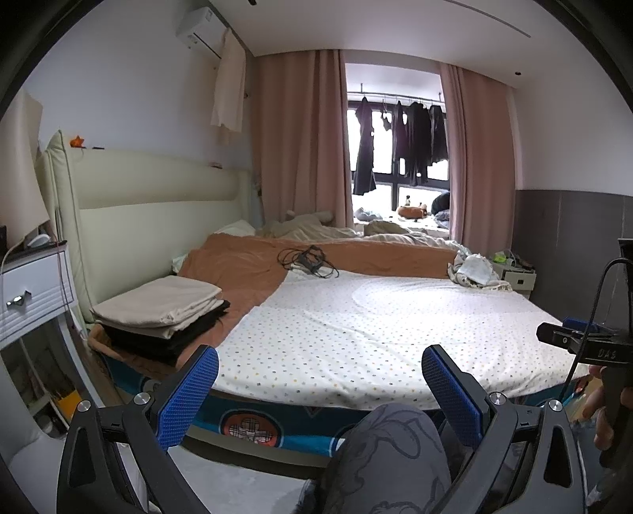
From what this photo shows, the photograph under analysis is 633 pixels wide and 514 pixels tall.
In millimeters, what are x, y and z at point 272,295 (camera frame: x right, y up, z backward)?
(-172, -83, -884)

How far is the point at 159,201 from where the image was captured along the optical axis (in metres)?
0.968

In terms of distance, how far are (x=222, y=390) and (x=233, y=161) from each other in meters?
1.865

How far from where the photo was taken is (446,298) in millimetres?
884

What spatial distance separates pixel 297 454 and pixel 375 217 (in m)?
2.083

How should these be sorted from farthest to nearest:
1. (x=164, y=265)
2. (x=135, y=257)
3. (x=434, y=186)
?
(x=434, y=186) → (x=164, y=265) → (x=135, y=257)

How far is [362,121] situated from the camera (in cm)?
204.7

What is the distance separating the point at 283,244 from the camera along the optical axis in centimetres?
126.0

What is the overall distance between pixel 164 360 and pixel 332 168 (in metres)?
1.763

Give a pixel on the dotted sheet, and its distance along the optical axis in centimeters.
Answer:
(395, 316), 71.6 centimeters

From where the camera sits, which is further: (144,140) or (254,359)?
(144,140)

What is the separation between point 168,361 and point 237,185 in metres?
1.688

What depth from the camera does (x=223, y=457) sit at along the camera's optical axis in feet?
1.772

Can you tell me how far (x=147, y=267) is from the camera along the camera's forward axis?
872 mm

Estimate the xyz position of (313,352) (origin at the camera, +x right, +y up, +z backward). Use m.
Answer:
(-0.014, -0.179, -0.528)

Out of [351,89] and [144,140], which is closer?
[144,140]

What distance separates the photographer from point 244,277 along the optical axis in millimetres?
1020

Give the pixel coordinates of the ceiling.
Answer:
(395,23)

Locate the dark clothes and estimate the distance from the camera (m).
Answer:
(400,142), 2.120 m

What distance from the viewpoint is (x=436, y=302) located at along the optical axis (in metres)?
0.844
